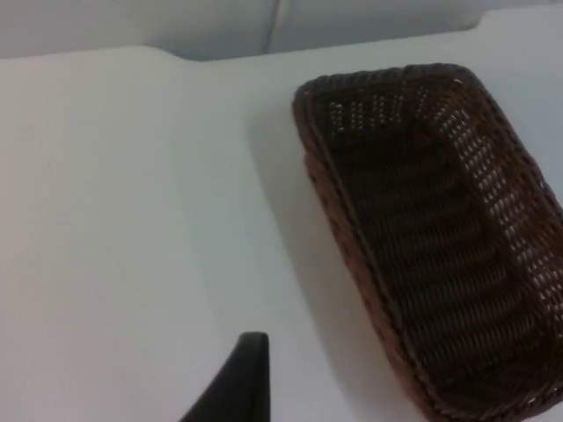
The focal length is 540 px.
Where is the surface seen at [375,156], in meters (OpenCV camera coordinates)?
(0.084, -0.060, 0.505)

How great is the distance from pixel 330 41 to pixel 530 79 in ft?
0.759

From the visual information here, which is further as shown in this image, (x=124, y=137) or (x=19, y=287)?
(x=124, y=137)

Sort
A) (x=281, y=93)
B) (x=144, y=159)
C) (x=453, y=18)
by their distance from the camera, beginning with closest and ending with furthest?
(x=144, y=159) < (x=281, y=93) < (x=453, y=18)

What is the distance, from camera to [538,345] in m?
0.437

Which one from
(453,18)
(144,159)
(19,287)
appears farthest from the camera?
(453,18)

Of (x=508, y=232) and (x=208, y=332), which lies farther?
(x=508, y=232)

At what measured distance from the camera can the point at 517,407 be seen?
14.45 inches

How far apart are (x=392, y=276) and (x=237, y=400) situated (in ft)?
1.132

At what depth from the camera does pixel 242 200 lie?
46.0 cm

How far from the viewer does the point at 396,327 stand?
36.7 centimetres

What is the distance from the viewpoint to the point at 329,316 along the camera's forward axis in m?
0.423

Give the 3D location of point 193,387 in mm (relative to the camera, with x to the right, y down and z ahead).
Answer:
(-64, 116, 376)

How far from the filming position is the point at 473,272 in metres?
0.463

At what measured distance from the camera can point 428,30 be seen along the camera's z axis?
0.662 metres

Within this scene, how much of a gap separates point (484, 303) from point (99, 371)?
0.303 m

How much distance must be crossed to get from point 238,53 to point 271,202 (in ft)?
0.651

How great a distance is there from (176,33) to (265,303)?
0.912ft

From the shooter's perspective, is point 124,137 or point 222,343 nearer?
point 222,343

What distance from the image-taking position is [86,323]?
0.382 m

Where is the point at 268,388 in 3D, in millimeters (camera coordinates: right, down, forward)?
(-4, 45, 144)

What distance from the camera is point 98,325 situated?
0.383 m

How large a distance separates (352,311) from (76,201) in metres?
0.235
